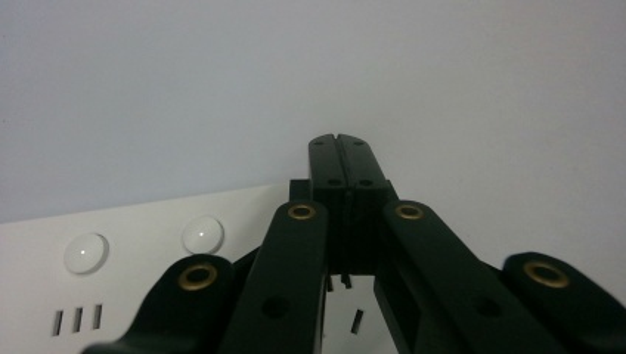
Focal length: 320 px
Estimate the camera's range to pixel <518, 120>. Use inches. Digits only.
7
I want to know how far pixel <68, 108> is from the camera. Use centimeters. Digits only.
18
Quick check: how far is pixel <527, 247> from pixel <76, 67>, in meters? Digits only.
0.27
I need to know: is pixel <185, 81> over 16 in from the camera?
Nope
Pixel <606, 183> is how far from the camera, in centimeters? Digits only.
16
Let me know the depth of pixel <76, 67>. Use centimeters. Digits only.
20
